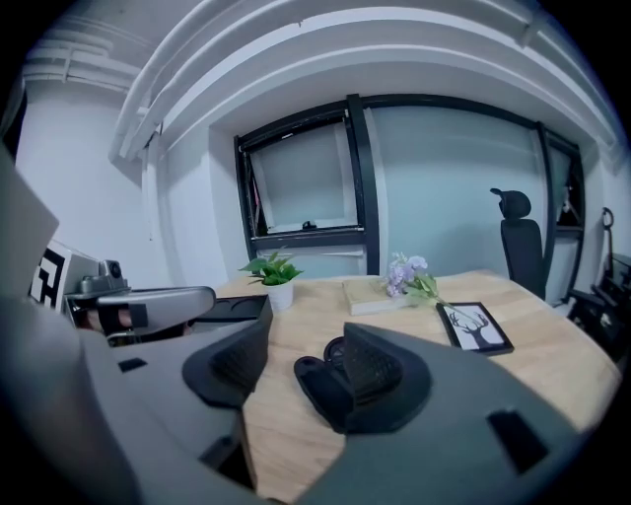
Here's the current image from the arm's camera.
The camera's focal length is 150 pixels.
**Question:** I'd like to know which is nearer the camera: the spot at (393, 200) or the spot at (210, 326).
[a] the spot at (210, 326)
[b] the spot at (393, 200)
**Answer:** a

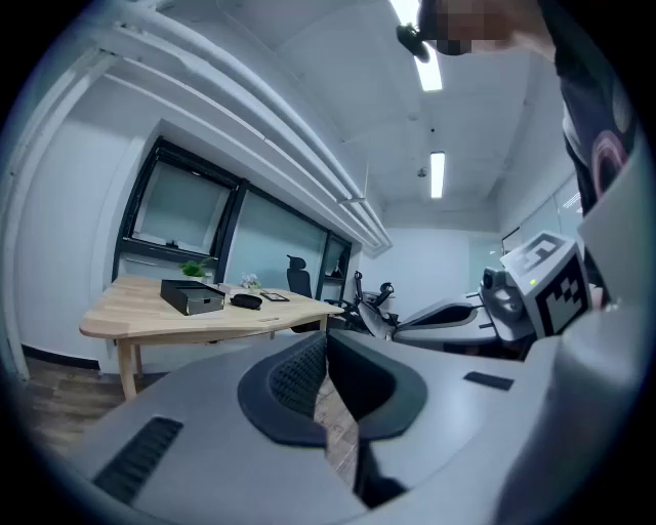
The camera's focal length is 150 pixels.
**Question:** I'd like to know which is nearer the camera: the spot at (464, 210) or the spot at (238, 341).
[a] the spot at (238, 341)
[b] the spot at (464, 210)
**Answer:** a

